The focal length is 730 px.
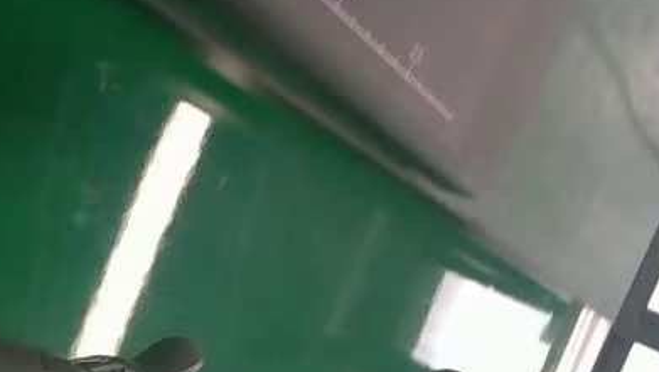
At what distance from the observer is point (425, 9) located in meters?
0.274

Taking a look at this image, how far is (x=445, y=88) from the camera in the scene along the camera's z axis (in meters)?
0.296

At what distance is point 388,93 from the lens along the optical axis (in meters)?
0.272

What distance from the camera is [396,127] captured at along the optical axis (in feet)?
0.938

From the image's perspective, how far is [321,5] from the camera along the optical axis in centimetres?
23.5

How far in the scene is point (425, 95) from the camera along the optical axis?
0.947 ft

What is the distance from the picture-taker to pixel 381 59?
26.4 cm

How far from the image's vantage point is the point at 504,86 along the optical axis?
329 millimetres

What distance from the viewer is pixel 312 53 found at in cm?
24.1
